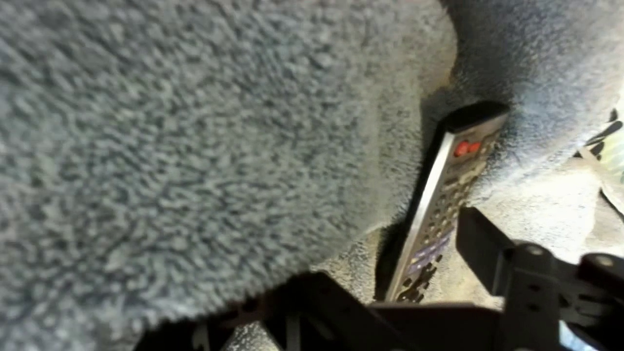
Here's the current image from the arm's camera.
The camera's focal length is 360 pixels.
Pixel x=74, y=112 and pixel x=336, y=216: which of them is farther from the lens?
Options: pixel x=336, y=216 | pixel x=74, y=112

pixel x=336, y=216

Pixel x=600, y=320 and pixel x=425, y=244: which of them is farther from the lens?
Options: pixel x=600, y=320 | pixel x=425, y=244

pixel x=425, y=244

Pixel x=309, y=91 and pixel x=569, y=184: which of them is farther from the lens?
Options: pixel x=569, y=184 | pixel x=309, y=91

pixel x=569, y=184

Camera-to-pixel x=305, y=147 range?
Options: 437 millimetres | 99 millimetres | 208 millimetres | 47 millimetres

99 millimetres

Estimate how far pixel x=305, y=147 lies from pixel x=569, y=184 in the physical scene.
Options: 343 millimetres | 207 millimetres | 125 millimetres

343 millimetres

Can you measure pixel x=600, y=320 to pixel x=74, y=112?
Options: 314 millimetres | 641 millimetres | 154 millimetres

154 millimetres

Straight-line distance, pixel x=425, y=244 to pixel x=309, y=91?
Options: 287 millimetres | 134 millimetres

134 millimetres

